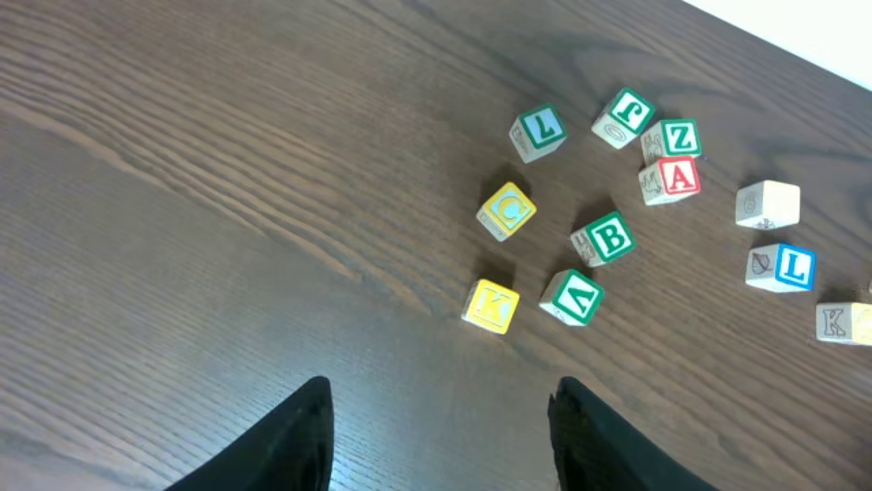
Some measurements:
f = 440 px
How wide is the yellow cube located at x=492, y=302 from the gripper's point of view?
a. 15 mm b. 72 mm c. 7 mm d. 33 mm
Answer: d
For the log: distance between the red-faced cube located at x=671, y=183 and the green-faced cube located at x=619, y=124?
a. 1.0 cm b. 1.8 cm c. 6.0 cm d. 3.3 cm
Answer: c
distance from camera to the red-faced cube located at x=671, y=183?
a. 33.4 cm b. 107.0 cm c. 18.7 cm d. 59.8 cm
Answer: a
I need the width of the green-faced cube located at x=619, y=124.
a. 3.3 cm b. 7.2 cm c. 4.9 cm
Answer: a
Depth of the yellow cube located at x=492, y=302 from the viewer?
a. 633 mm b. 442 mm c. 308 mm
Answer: c
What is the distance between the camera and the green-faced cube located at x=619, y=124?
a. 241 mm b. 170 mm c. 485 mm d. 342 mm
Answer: d
